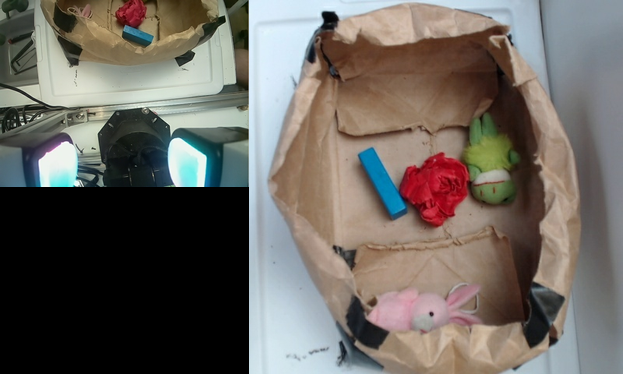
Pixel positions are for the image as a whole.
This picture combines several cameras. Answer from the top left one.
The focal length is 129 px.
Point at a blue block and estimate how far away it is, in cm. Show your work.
Location: (137, 35)
Opposite edges: (123, 31), (151, 42)
Size in the image = √((151 − 123)² + (42 − 31)²) = 30 px
Actual size ≈ 6.2 cm
Depth = focal length × actual size ÷ size in the image = 129 × 6.2 ÷ 30 = 26.7 cm
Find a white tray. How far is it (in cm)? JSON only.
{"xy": [128, 82], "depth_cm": 28.4}
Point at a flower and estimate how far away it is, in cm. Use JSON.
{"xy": [131, 12], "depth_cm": 24.1}
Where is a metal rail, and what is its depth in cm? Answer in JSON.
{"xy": [163, 107], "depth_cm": 28.0}
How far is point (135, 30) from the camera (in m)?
0.25
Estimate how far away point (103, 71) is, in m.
0.29
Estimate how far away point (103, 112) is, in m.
0.28
